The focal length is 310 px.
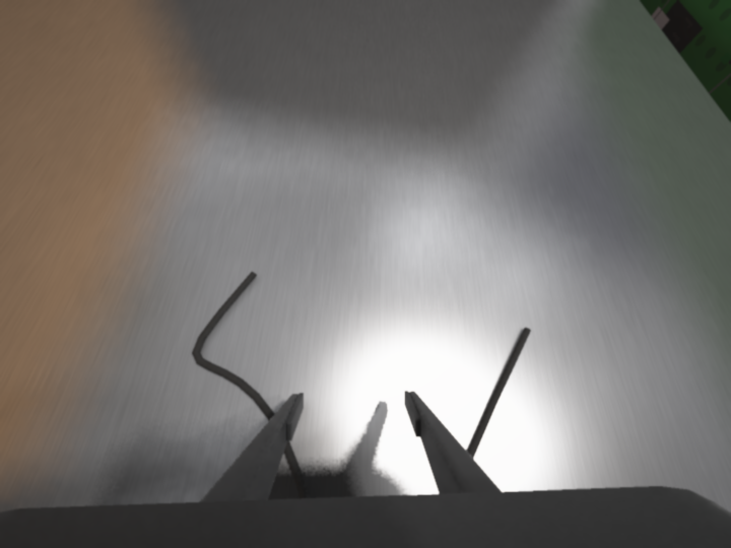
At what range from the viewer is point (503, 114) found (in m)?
0.326

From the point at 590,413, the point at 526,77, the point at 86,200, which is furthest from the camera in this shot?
the point at 526,77

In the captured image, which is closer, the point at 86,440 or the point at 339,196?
the point at 86,440

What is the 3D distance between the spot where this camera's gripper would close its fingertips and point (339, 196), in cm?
15.9

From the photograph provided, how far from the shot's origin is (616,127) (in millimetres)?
338

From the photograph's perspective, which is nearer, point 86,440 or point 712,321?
point 86,440

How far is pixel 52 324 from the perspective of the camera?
18.5cm

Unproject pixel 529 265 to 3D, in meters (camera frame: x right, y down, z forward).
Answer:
(0.129, -0.007, 0.243)

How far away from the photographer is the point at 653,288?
0.246 metres

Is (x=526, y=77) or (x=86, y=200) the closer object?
(x=86, y=200)

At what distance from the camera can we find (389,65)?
1.126 ft

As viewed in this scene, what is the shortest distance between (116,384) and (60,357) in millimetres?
37

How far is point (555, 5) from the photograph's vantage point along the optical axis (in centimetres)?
45.9

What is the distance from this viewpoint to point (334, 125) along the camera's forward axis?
290mm

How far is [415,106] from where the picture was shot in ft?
1.038

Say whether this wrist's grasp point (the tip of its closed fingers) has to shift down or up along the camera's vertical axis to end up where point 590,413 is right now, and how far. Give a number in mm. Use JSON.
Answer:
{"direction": "down", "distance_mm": 24}

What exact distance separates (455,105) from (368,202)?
16.7 centimetres

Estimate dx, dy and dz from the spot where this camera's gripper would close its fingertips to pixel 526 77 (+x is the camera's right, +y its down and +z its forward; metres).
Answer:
(0.195, -0.296, 0.203)

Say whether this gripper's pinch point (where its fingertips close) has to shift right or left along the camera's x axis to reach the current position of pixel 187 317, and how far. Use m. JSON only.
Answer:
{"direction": "left", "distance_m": 0.107}

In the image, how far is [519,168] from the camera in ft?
0.955

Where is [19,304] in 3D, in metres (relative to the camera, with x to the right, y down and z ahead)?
(-0.211, 0.019, 0.188)

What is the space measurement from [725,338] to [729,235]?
0.115 m

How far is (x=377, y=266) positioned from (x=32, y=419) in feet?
0.695

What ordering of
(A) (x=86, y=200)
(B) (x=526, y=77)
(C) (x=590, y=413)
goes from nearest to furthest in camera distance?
(C) (x=590, y=413), (A) (x=86, y=200), (B) (x=526, y=77)

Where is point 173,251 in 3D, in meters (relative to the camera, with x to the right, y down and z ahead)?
(-0.134, -0.016, 0.215)

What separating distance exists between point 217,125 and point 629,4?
66.4 centimetres

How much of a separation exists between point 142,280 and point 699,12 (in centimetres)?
83.2
